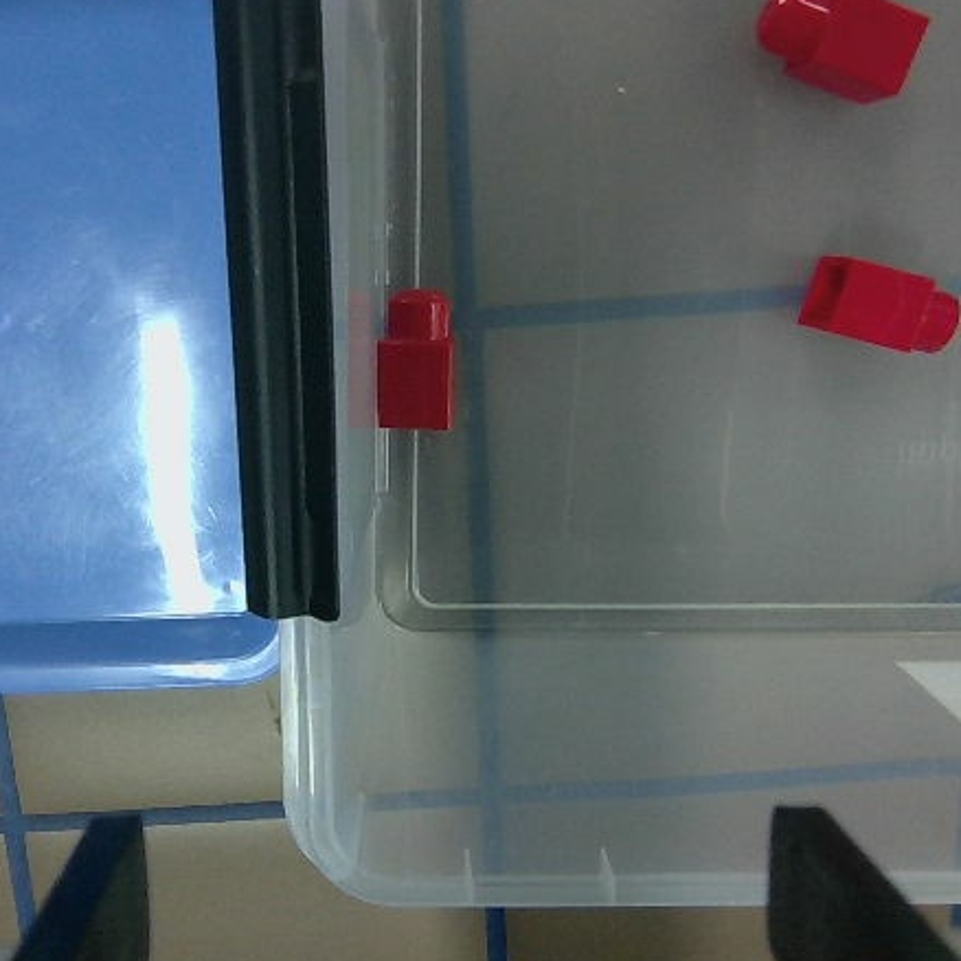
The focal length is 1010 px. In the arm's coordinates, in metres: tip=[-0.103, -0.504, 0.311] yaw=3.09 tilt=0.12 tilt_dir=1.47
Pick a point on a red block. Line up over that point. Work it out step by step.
Red block: at (845, 40)
Going straight down, the gripper lands at: (403, 442)
Gap right in the picture ≈ 0.173 m
Gap up in the picture ≈ 0.166 m
Picture right, in the arm's axes = (cos(yaw), sin(yaw)) = (cos(3.09), sin(3.09)) = (-0.999, 0.052)
Picture up, in the arm's axes = (-sin(yaw), cos(yaw)) = (-0.052, -0.999)
Move = gap right × picture right + gap up × picture up = 0.173 × (-0.999, 0.052) + 0.166 × (-0.052, -0.999) = (-0.181, -0.157) m
Goal = tip + move = (-0.103, -0.504) + (-0.181, -0.157) = (-0.284, -0.661) m
Length of the move = √((-0.181)² + (-0.157)²) = 0.240 m
Lined up to begin with (within 0.02 m)? 0.240 ≥ 0.02, so no
